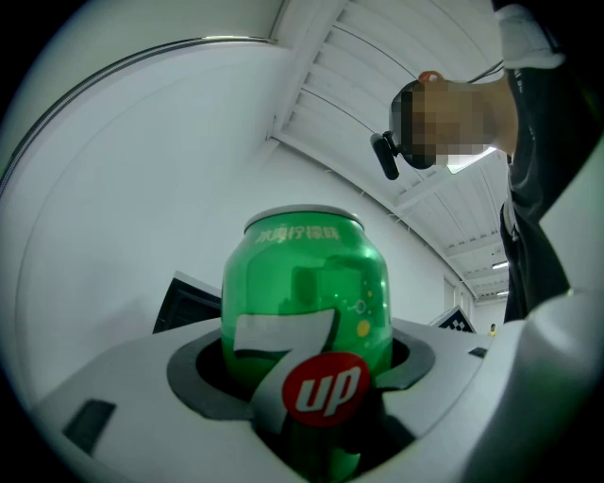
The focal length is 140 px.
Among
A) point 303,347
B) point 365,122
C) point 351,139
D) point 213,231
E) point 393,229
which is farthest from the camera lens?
point 393,229

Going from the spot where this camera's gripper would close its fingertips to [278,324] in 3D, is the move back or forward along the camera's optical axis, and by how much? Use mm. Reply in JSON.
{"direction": "back", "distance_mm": 55}

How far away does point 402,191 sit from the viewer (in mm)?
1756

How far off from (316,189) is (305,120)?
2.818 ft

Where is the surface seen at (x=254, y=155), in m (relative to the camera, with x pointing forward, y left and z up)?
(1.371, 0.532, 0.946)

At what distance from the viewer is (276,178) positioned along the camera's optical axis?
4.724ft

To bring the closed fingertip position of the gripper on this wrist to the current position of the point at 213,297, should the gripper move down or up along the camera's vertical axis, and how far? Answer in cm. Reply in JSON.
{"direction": "down", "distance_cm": 10.1}

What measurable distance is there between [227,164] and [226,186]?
214mm

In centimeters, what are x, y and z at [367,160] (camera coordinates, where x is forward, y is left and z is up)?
(158.0, -81.8, 103.0)

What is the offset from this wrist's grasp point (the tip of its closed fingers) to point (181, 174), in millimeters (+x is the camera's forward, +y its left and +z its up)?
(451, 632, 397)

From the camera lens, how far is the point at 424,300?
1890mm

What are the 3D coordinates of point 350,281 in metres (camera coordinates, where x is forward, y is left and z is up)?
(0.061, -0.021, -0.018)

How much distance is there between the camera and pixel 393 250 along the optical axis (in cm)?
185.1

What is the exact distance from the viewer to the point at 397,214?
1.898 meters

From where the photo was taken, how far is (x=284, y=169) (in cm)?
152.1

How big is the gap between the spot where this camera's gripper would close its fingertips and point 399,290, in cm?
219.5

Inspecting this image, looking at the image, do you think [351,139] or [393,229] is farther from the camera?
[393,229]

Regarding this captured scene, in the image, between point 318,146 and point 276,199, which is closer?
point 276,199

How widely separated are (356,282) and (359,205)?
6.447 feet

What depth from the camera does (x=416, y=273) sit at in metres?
1.953

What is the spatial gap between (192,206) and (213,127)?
49.6 cm

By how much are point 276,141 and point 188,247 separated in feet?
5.064

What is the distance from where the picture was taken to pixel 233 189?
1200 mm

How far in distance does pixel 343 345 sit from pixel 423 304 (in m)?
2.880

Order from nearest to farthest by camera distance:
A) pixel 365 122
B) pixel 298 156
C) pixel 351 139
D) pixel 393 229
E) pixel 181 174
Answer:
pixel 181 174 < pixel 365 122 < pixel 351 139 < pixel 298 156 < pixel 393 229

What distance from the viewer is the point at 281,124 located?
1353mm
